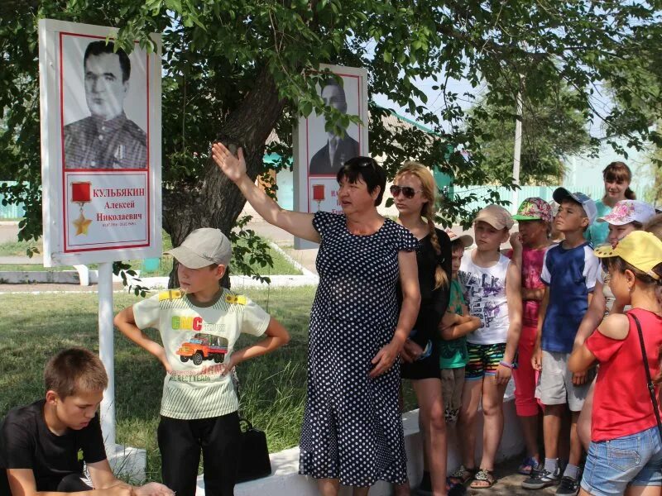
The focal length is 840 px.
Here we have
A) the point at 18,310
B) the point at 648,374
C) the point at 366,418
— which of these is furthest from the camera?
the point at 18,310

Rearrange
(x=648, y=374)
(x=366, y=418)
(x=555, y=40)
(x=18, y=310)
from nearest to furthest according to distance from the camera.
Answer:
(x=648, y=374), (x=366, y=418), (x=555, y=40), (x=18, y=310)

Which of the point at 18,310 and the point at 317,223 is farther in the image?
the point at 18,310

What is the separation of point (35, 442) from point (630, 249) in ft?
8.27

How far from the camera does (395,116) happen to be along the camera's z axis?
7.27m

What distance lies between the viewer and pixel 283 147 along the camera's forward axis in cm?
702

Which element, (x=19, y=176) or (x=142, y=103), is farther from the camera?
(x=19, y=176)

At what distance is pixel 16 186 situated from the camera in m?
6.31

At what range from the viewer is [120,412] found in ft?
19.5

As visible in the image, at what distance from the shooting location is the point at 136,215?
4461mm

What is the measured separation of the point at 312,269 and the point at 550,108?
11.0m

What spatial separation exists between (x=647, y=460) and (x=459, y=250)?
1.96 metres

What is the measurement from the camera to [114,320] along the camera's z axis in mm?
3871

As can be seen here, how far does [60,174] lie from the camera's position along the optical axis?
4.06 metres

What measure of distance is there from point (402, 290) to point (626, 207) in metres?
1.46

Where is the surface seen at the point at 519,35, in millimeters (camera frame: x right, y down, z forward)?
(1438, -1628, 6406)

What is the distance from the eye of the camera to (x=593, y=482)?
374 centimetres

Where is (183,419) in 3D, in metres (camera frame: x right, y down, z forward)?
(-0.64, 0.75, 3.65)

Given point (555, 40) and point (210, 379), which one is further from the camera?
point (555, 40)

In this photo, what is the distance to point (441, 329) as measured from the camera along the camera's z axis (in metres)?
4.93

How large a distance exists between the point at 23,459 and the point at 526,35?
16.3ft

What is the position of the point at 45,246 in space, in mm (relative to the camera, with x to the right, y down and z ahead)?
(-1375, -6, 4043)

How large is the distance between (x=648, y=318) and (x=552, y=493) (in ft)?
6.73
